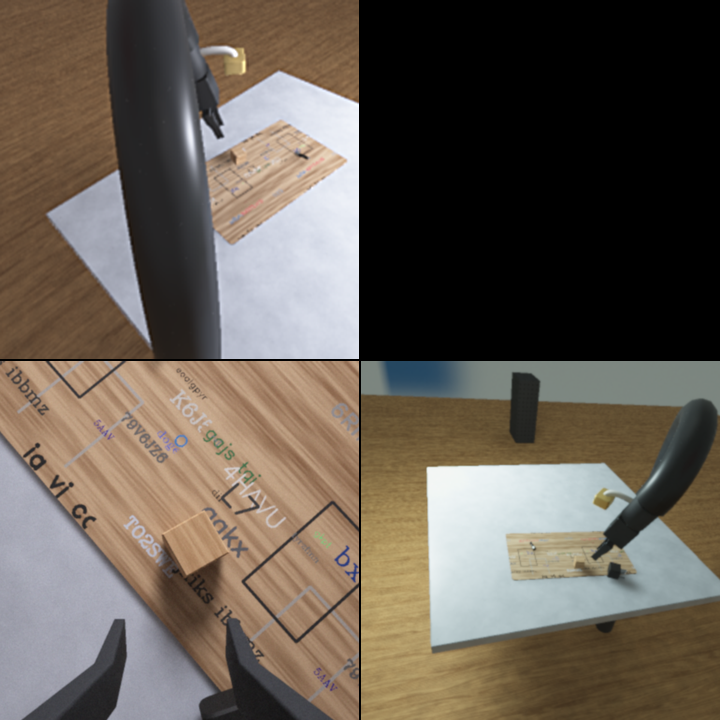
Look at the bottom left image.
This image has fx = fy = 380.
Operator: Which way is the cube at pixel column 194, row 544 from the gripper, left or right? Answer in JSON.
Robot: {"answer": "right"}
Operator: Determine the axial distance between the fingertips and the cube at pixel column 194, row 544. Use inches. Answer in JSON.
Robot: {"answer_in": 2.4}
